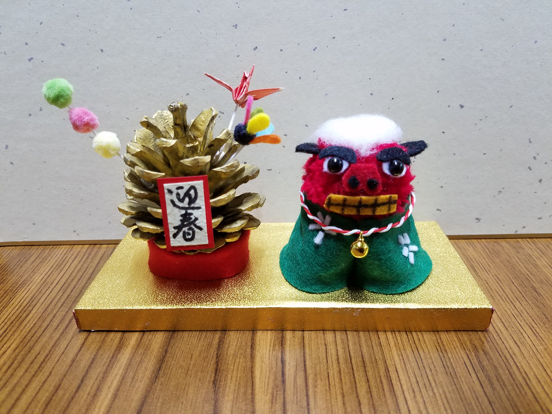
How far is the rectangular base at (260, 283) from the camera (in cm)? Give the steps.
Endpoints: (73, 309), (492, 306)
Real size ≈ 19.2 cm
Apparent size = √((492 − 73)² + (309 − 306)²) = 419 px
Focal length ≈ 410 px
Distance = focal length × real size / apparent size = 410 × 19.2 / 419 = 18.8 cm
